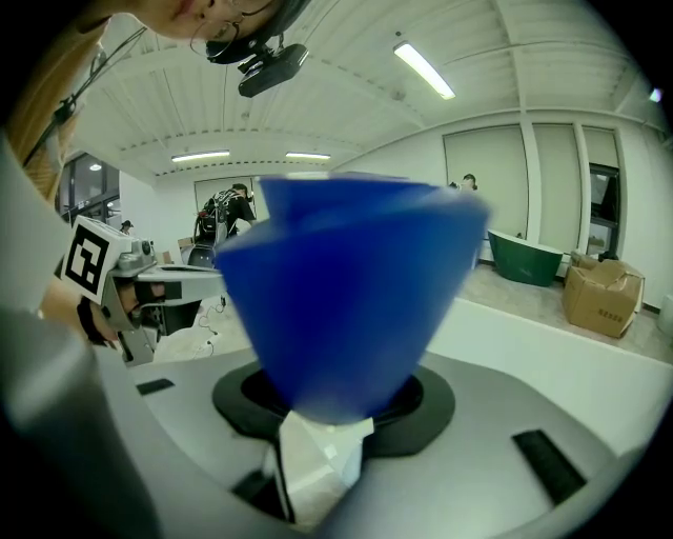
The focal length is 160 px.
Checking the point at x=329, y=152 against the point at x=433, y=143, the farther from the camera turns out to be the point at x=329, y=152.
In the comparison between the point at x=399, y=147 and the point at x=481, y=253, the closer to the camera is the point at x=481, y=253.
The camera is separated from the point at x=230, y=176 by 3.88 meters.
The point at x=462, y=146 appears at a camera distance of 2.12 meters.
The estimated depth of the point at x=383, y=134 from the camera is 3.07 meters.
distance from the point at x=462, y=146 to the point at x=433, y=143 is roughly 0.59 meters
